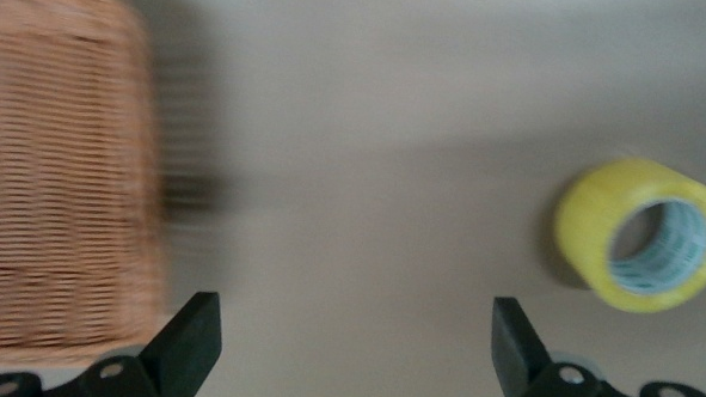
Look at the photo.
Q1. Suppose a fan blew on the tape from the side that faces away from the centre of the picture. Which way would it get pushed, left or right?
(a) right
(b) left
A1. b

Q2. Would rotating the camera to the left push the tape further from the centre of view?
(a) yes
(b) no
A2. a

